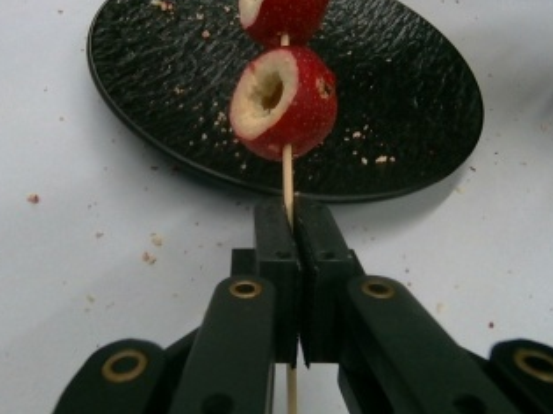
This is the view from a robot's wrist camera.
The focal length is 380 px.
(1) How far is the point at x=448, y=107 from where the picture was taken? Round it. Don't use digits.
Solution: twenty-one centimetres
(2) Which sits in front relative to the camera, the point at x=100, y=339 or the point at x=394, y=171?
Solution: the point at x=100, y=339
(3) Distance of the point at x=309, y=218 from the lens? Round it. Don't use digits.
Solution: nine centimetres
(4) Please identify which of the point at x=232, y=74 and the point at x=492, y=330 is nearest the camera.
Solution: the point at x=492, y=330
